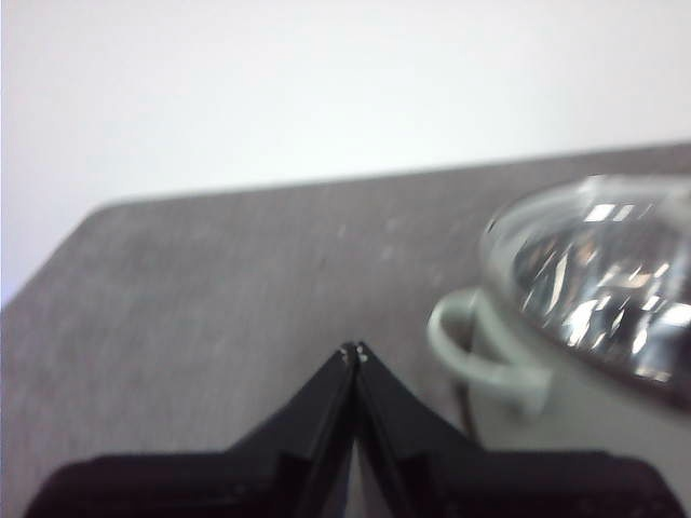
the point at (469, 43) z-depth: 0.720 m
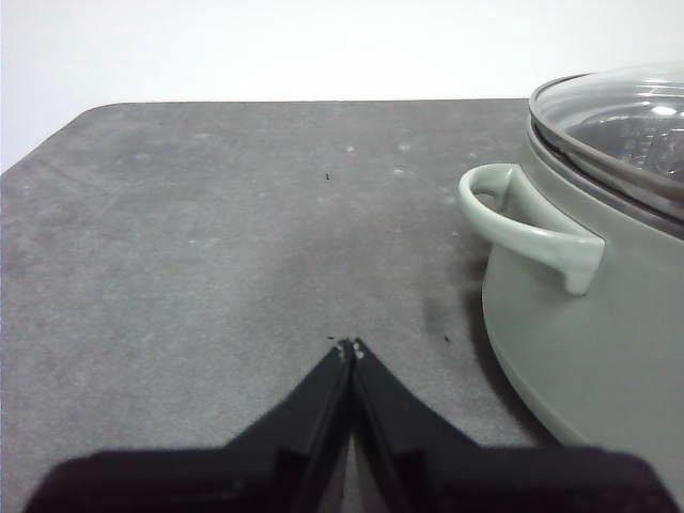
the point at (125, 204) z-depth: 0.459 m
